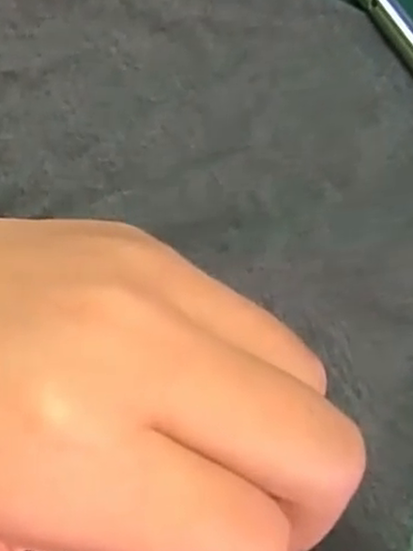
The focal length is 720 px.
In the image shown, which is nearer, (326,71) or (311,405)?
(311,405)

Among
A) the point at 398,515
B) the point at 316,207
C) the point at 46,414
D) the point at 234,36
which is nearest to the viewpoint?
the point at 46,414

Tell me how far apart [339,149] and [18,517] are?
12.8cm

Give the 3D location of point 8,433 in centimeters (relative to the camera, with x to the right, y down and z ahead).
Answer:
(-2.8, 2.2, 10.0)

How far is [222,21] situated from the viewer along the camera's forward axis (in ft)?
0.673

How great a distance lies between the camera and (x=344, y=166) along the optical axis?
0.188m

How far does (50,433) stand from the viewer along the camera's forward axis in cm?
9.8

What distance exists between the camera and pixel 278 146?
190 mm

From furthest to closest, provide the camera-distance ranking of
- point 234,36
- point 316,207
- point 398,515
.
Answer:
point 234,36 > point 316,207 > point 398,515

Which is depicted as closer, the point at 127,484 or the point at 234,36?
the point at 127,484

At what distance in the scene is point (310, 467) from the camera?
115mm

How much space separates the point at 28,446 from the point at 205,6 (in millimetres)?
150

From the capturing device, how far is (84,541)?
10.1 centimetres

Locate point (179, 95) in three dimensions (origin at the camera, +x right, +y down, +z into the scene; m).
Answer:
(-0.007, -0.049, 0.196)

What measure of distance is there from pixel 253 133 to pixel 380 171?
3.4 cm

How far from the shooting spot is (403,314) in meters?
0.175

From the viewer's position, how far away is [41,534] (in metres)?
0.101

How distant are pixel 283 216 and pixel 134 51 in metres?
0.066

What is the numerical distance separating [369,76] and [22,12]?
3.94 inches

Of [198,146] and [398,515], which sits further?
[198,146]

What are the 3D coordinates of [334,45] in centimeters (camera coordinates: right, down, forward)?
(3.6, -6.5, 20.4)

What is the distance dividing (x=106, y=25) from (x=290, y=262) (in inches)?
3.51

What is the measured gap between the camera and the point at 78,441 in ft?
0.324
